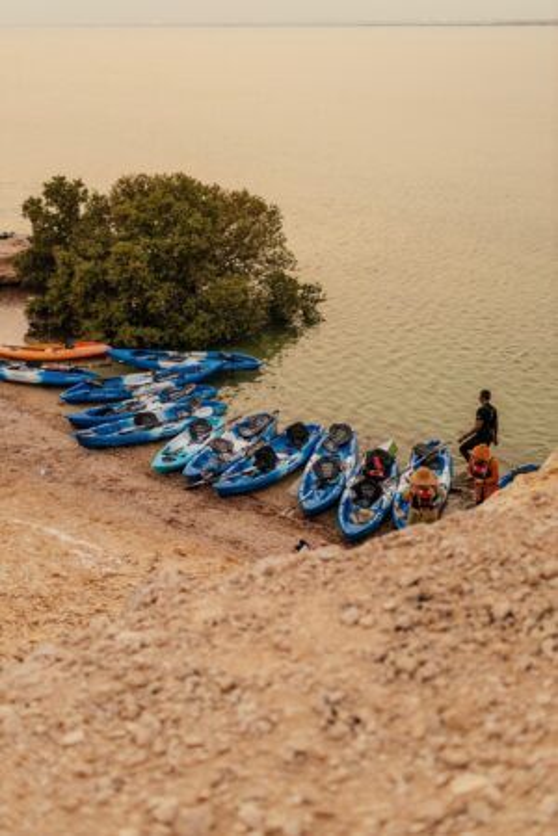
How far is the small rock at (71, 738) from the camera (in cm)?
1092.6
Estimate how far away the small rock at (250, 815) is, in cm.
951.6
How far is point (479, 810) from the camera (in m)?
9.35
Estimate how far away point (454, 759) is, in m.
10.17
